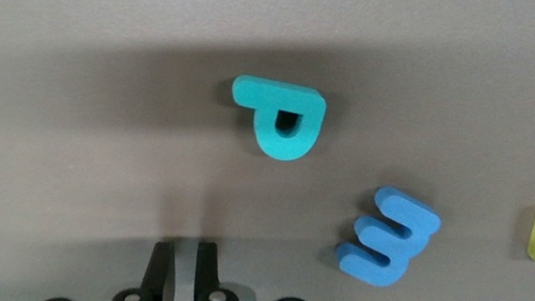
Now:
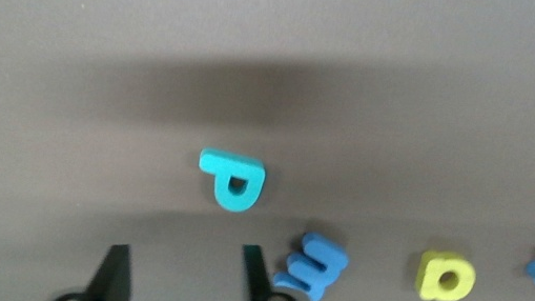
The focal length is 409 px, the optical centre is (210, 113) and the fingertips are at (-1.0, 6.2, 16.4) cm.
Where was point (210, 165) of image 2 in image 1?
[249, 96]
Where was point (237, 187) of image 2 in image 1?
[288, 125]
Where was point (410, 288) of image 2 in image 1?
[523, 256]
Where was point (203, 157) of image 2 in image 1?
[238, 85]
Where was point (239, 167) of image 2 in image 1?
[288, 98]
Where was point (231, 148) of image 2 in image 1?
[276, 75]
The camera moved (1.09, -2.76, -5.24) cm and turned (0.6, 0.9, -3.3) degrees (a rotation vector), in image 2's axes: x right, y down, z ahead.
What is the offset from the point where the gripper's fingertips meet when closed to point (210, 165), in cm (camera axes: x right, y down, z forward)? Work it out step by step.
Same point in image 1: (249, 96)
Lens distortion: small
With the camera's turn undone = (249, 96) rotated by (-0.6, -0.9, 3.3) degrees = (243, 102)
Shift in y = 102 - 165 = -63 px
Pixels from centre = 102 - 113 = -11 px
Depth = (focal length · move down - pixels from centre · move ahead) / shift = (409 · (-2.76) - (-11) · (-5.24)) / (-63) = (-1128.84 - 57.64) / (-63) = -1186.48 / (-63) = 18.8 cm
Right of the camera = (x - centre x) · depth / focal length = (210 - 210) · 18.8 / 409 = 0.0 cm
Down from the camera = (y - centre y) · depth / focal length = (165 - 113) · 18.8 / 409 = 2.4 cm
Offset = (right, down, depth) - fingertips = (0.0, 2.4, 18.8) - (-1.0, 6.2, 16.4) = (1.0, -3.8, 2.4) cm
Is that point where the fingertips would close? no
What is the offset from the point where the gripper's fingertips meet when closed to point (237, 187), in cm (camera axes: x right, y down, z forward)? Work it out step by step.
Same point in image 1: (288, 125)
Lens distortion: small
With the camera's turn undone = (288, 125) rotated by (-0.6, -0.9, 3.3) degrees = (280, 134)
Shift in y = 134 - 187 = -53 px
Pixels from centre = 134 - 113 = 21 px
Depth = (focal length · move down - pixels from centre · move ahead) / shift = (409 · (-2.76) - 21 · (-5.24)) / (-53) = (-1128.84 - (-110.04)) / (-53) = -1018.8 / (-53) = 19.2 cm
Right of the camera = (x - centre x) · depth / focal length = (237 - 210) · 19.2 / 409 = 1.3 cm
Down from the camera = (y - centre y) · depth / focal length = (187 - 113) · 19.2 / 409 = 3.5 cm
Offset = (right, down, depth) - fingertips = (1.3, 3.5, 19.2) - (-1.0, 6.2, 16.4) = (2.3, -2.7, 2.8) cm
Is that point where the fingertips would close? no
